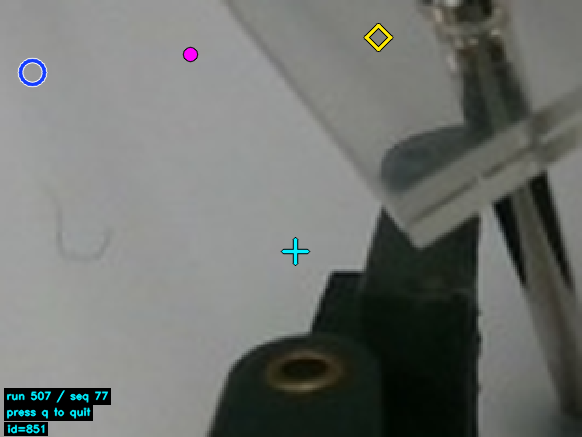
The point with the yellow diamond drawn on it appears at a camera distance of 0.16 m.
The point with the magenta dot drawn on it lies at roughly 0.17 m from the camera.
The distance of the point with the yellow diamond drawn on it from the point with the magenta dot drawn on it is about 0.03 m.
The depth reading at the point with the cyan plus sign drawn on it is 0.14 m.
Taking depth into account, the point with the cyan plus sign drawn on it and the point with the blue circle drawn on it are 0.06 m apart.
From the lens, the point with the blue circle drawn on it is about 0.17 m away.
